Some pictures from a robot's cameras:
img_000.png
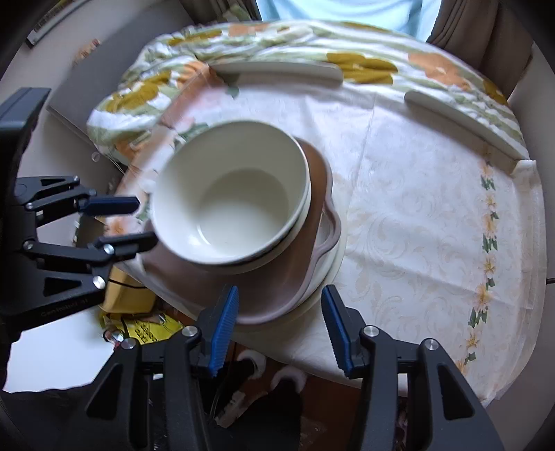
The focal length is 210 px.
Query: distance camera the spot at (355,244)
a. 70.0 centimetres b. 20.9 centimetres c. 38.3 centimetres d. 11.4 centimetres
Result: b. 20.9 centimetres
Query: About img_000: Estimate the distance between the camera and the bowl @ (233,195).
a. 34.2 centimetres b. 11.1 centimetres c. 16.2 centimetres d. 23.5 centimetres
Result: c. 16.2 centimetres
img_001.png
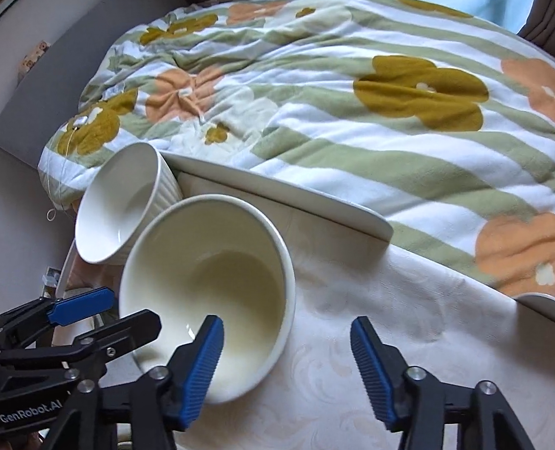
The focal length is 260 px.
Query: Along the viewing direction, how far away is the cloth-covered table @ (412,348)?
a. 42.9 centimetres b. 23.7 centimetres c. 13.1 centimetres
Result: c. 13.1 centimetres
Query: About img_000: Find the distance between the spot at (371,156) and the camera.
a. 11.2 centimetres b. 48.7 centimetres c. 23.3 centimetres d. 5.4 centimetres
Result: c. 23.3 centimetres
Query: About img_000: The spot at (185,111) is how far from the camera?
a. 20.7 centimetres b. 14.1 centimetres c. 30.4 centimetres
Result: c. 30.4 centimetres
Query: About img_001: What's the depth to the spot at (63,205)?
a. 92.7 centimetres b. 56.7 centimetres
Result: b. 56.7 centimetres
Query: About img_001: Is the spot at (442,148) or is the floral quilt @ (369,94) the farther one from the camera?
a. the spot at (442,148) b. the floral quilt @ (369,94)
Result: b. the floral quilt @ (369,94)
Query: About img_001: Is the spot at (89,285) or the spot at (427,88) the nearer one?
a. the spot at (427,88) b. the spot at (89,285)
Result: b. the spot at (89,285)
